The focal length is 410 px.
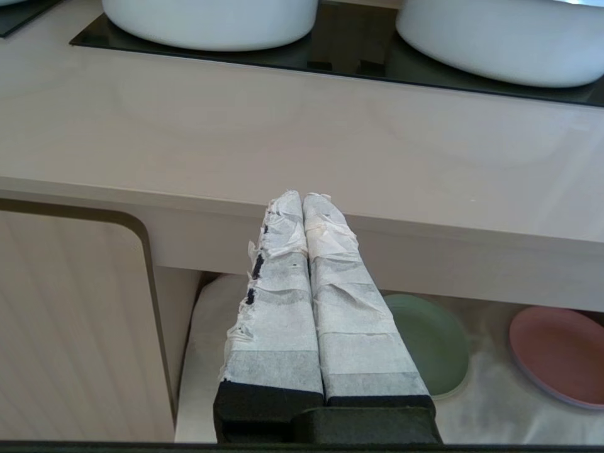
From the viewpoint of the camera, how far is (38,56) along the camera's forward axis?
1.506ft

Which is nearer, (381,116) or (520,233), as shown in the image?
(520,233)

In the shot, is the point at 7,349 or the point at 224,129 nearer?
the point at 224,129

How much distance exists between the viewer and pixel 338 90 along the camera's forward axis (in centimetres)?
49.9

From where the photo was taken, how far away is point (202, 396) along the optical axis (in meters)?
0.634

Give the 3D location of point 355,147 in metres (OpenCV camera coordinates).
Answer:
(0.053, -0.078, 0.412)

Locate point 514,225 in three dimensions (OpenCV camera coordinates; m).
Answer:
(0.177, -0.001, 0.357)

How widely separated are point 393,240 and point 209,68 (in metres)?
0.313

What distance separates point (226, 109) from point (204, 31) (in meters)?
0.139

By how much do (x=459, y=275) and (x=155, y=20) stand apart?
453 millimetres

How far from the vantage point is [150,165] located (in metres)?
0.339

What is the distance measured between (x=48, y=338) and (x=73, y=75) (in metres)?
0.296

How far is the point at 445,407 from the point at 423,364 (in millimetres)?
74

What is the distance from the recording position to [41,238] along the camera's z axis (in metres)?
0.343

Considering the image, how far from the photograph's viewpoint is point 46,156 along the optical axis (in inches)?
12.87

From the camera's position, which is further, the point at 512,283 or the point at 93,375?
the point at 93,375

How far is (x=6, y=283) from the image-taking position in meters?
0.382

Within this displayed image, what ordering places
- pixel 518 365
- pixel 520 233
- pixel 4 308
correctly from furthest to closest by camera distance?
pixel 518 365
pixel 4 308
pixel 520 233

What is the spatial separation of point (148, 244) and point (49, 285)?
0.121 metres

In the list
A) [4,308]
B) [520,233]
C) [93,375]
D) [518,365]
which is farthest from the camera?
[518,365]

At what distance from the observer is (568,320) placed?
2.679ft

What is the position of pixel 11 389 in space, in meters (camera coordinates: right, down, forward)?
(-0.402, 0.227, 0.535)

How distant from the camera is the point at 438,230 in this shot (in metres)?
0.346
